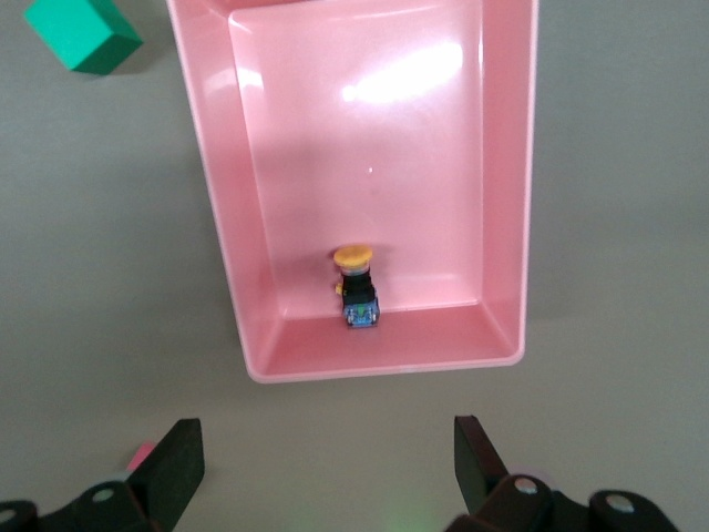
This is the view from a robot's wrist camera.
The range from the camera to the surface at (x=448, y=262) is 17 inches.
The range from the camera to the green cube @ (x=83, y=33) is 13 inches.
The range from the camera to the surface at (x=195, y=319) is 19 inches.
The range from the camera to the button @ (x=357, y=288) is 17 inches.
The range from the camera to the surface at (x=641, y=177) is 16 inches.
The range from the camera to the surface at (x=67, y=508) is 4 inches.
